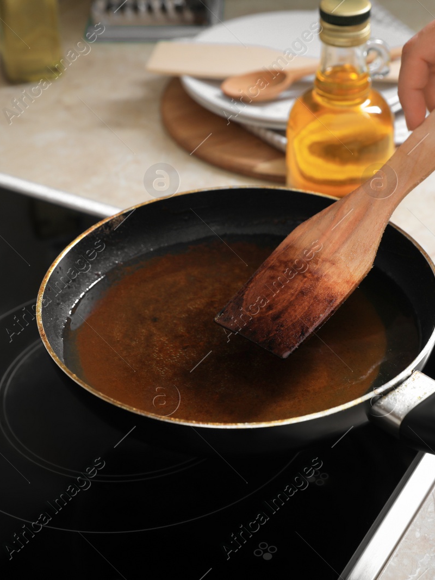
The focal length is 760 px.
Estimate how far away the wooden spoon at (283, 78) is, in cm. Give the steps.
Opposite edges: (221, 88), (400, 57)
Real span across the line of sight ≈ 21.7 cm
Span in the image = √((400 − 221)² + (88 − 57)²) = 182 px
Depth = focal length × real span / span in the image = 760 × 21.7 / 182 = 90.6 cm
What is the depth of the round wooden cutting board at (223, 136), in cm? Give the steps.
Opposite edges: (162, 94), (285, 181)
Real span across the line of sight ≈ 18.0 cm
Span in the image = √((285 − 162)² + (181 − 94)²) = 151 px
Depth = focal length × real span / span in the image = 760 × 18.0 / 151 = 90.6 cm
